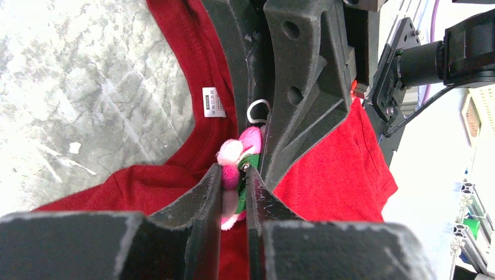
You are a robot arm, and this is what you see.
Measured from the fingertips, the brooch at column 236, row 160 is 0.015 m away.
